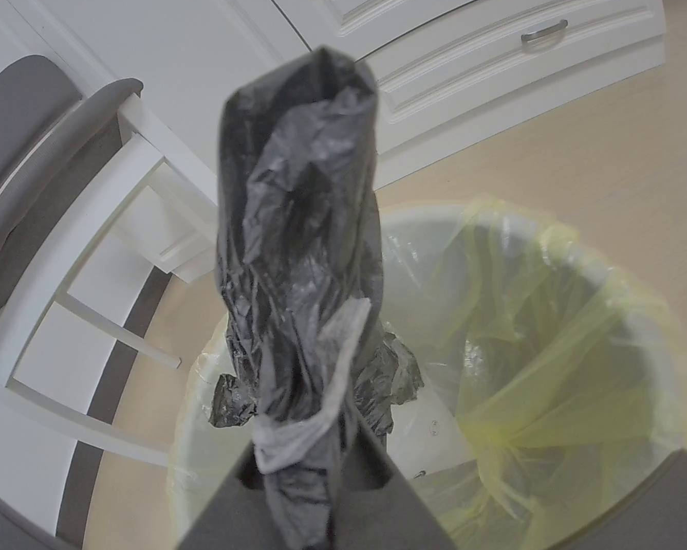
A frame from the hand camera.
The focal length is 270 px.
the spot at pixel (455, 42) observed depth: 33.7 centimeters
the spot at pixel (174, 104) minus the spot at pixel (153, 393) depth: -20.9 centimeters
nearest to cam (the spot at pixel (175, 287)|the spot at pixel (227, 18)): The spot at pixel (227, 18)
